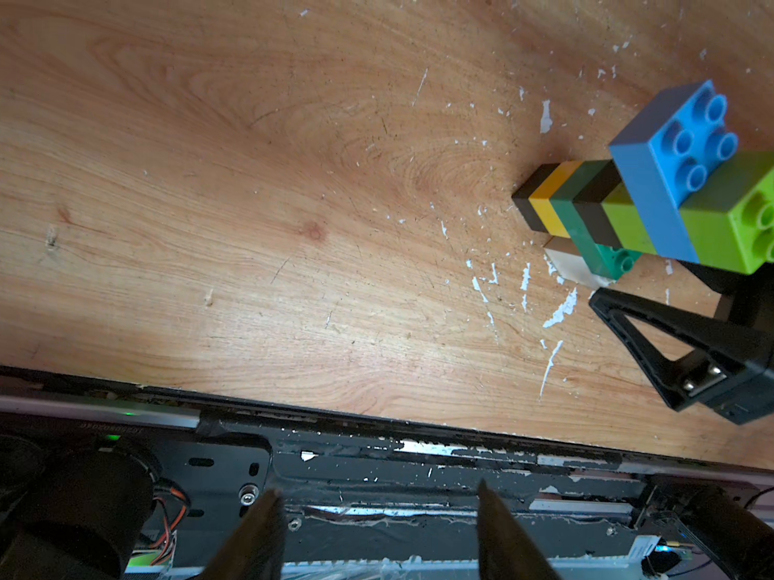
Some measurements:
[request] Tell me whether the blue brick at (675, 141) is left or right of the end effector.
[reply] Right
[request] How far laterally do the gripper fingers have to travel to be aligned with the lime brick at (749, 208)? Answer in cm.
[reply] Right: 14.2 cm
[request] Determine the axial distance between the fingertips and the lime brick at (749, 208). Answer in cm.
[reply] 7.3 cm
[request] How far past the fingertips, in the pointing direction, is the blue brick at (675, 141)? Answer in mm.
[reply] 87 mm
